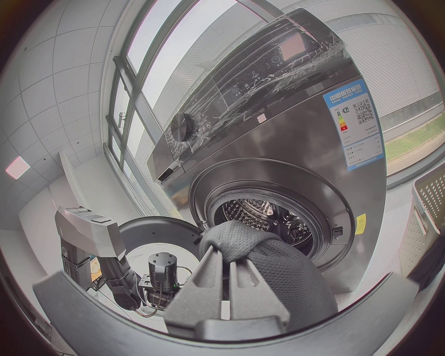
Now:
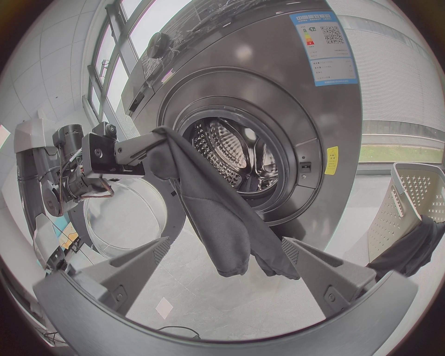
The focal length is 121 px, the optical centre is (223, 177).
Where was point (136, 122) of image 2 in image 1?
[165, 189]
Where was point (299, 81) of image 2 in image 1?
[331, 168]
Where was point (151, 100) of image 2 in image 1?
[181, 177]
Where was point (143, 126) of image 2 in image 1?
[173, 194]
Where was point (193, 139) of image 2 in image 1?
[223, 204]
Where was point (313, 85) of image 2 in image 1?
[345, 170]
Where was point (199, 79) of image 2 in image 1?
[231, 166]
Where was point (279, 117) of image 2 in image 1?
[312, 197]
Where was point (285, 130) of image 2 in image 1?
[318, 206]
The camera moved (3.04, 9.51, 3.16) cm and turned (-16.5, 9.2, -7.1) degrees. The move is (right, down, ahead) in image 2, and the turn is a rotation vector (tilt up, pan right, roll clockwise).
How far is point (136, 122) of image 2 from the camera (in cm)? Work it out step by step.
Same point in image 1: (165, 189)
Lens distortion: too large to triangulate
Depth ~ 35.1 cm
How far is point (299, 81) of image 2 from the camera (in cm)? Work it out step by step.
Same point in image 1: (331, 168)
Lens distortion: too large to triangulate
Depth ~ 12.1 cm
